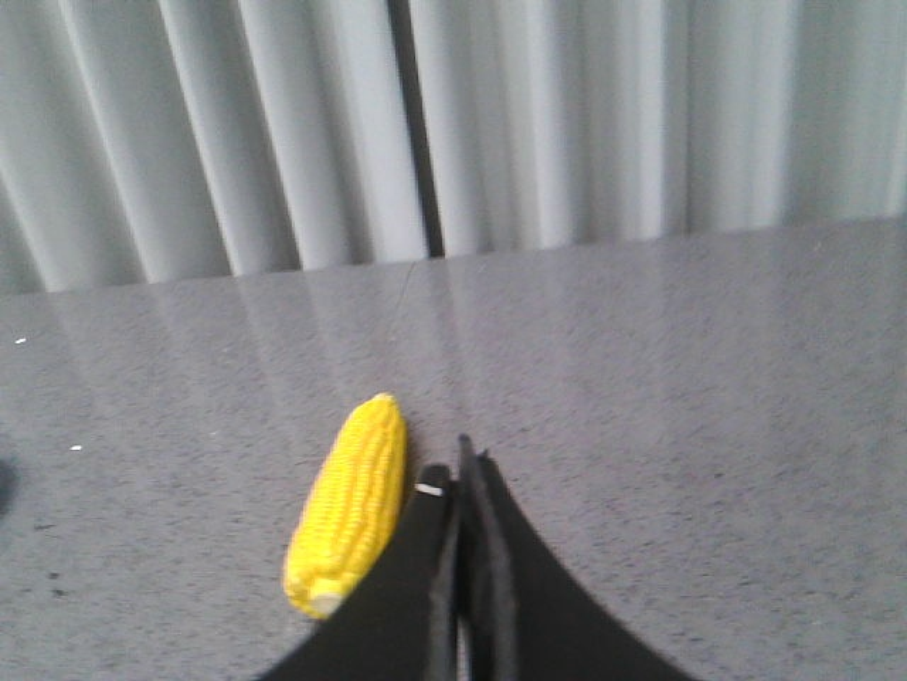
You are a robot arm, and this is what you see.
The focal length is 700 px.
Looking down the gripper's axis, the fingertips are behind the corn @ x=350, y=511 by 20.0 cm.
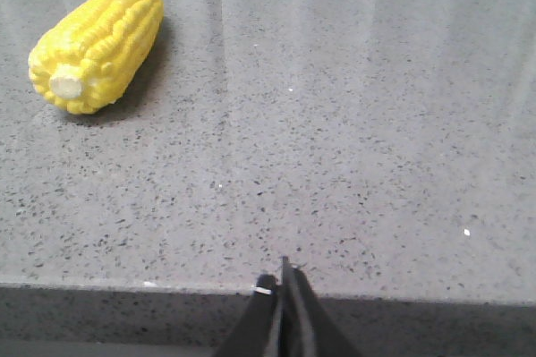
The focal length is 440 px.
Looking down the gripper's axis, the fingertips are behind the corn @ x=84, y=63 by 13.9 cm.
